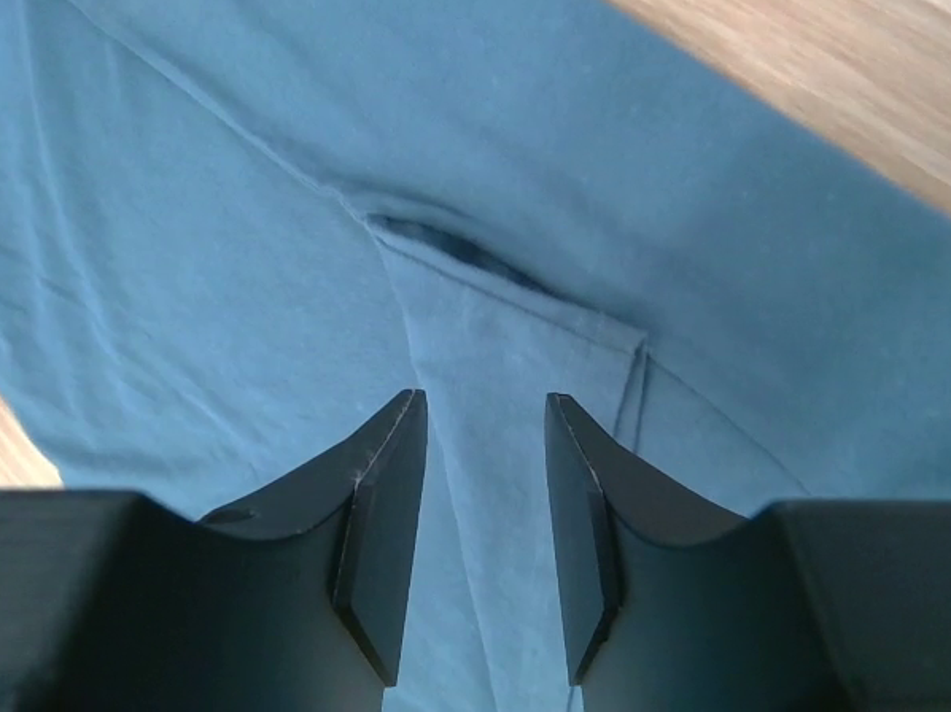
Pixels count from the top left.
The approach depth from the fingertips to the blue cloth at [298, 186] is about 13.1cm.
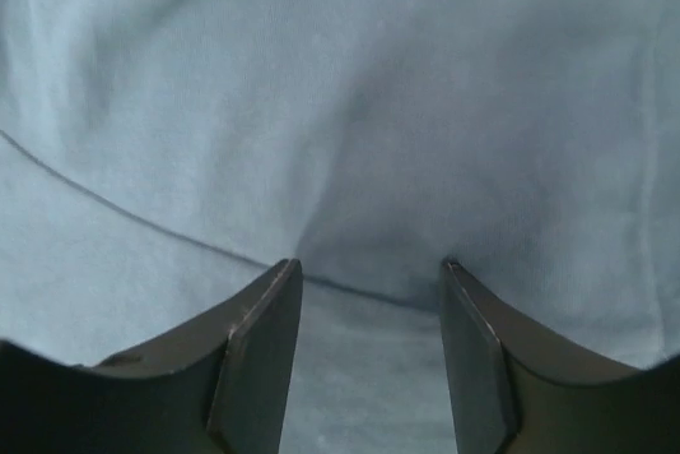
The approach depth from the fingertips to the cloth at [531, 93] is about 3.2cm.
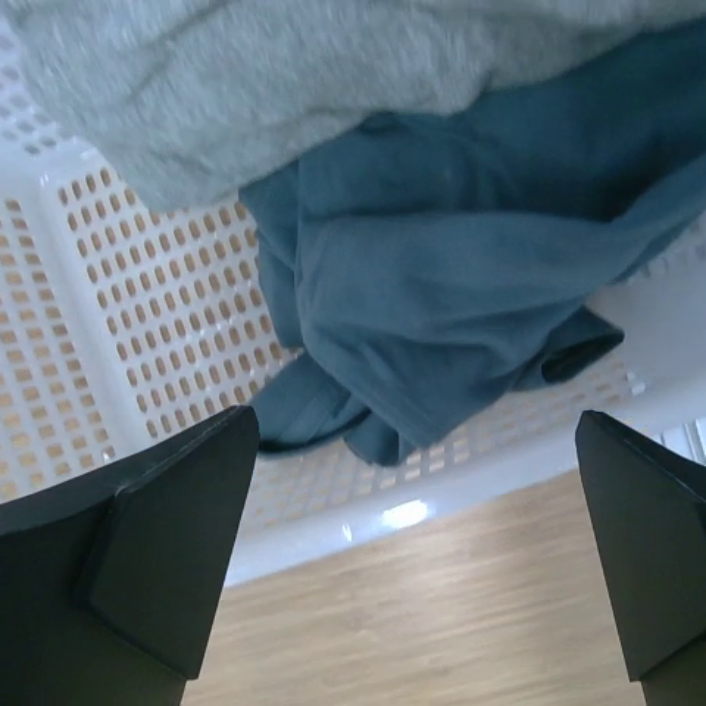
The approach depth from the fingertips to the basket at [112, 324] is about 14.0cm.
